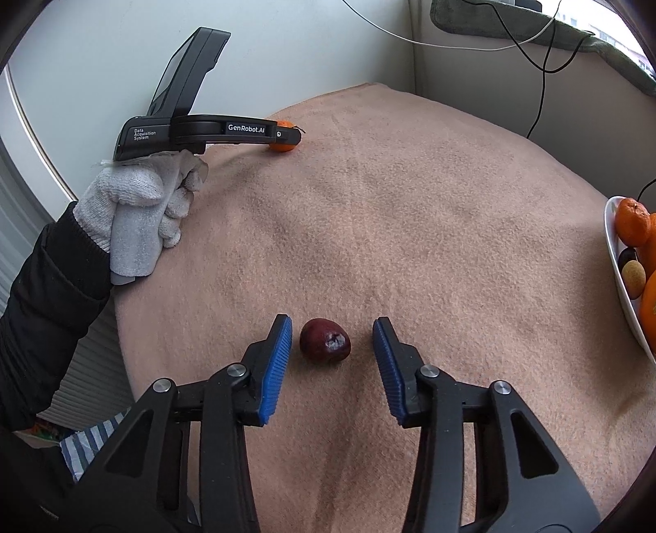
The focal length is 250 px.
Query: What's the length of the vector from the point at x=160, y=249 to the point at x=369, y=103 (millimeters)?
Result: The distance is about 314 mm.
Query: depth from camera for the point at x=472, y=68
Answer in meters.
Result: About 0.296 m from the camera.
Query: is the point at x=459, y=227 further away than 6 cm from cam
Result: yes
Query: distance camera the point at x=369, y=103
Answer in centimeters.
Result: Approximately 30.2 cm.
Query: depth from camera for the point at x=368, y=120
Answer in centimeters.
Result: The depth is 26.8 cm.
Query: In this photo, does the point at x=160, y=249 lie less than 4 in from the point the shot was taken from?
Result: no
